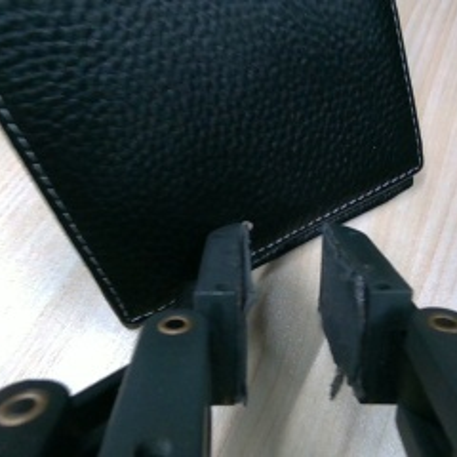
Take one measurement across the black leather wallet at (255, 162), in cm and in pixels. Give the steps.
True span ≈ 11.5 cm
Endpoints: (25, 162), (419, 162)
Apparent span = 419 − 25 = 394 px
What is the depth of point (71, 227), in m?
0.10
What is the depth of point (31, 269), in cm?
12.6
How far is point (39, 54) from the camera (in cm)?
9.1
